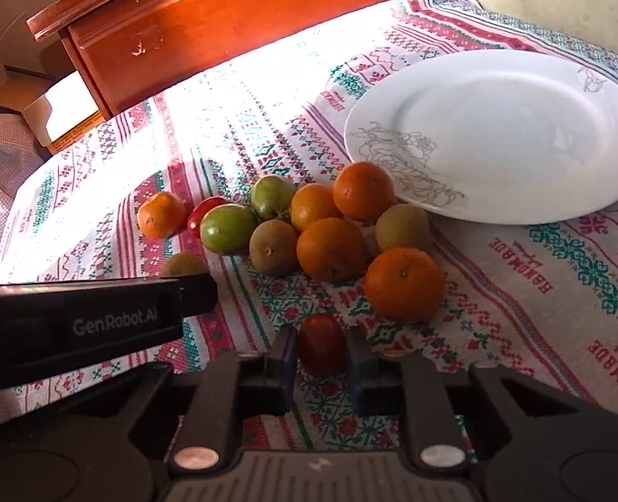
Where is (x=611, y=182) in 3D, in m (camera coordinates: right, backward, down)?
(0.155, -0.173, -0.034)

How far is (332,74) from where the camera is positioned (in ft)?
1.165

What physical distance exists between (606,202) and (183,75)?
417 millimetres

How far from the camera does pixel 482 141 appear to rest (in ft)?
0.769

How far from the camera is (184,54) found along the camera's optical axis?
405mm

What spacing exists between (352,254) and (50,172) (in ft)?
1.228

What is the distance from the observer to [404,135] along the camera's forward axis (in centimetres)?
26.0

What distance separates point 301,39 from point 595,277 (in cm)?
38.4

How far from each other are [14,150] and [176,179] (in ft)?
1.236

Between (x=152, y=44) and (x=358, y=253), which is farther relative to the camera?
(x=152, y=44)

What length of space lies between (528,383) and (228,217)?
176mm

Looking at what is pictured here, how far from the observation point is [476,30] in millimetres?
351

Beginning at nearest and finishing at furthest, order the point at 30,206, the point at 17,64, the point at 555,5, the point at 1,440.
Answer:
the point at 1,440, the point at 555,5, the point at 30,206, the point at 17,64

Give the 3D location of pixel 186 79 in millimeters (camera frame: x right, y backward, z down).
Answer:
(-136, -423, -189)

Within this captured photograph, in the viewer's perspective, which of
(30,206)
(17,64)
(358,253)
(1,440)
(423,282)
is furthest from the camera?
(17,64)

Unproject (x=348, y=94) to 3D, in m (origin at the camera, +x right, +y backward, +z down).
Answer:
(0.032, -0.325, -0.128)

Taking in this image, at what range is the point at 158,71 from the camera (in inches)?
16.00

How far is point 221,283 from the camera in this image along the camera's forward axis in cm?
21.9

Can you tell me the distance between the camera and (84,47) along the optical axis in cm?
36.1

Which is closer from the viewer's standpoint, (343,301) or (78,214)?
(343,301)

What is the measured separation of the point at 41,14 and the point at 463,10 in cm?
45.0

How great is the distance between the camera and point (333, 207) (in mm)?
205

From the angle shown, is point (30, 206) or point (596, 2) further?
point (30, 206)
